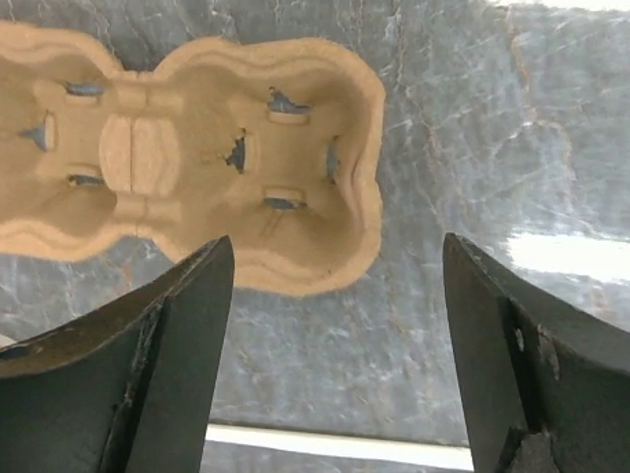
Right now, the brown pulp cup carrier near (62, 153) is 19.9 cm from the gripper tips.
